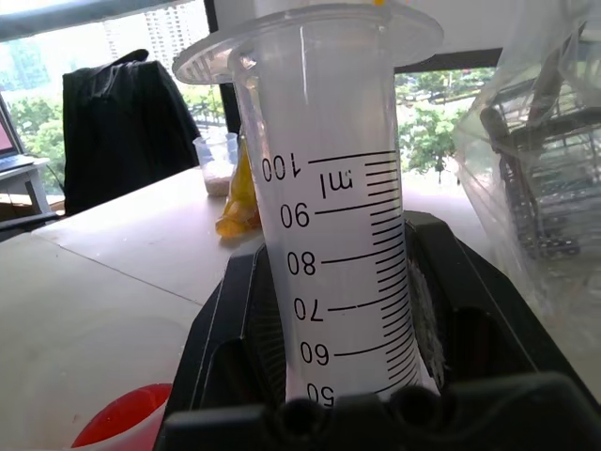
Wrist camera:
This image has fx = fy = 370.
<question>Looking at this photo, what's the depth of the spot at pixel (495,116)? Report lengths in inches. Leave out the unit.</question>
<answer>11.0</answer>
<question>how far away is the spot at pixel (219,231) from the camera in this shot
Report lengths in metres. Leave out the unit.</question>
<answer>0.542</answer>
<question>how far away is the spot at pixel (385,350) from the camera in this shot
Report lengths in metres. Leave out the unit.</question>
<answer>0.083</answer>
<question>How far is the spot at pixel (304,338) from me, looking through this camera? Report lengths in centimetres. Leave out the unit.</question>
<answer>8.4</answer>
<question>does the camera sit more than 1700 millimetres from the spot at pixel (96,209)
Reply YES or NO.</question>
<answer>NO</answer>
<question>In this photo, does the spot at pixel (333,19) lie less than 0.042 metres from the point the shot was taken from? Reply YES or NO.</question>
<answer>NO</answer>
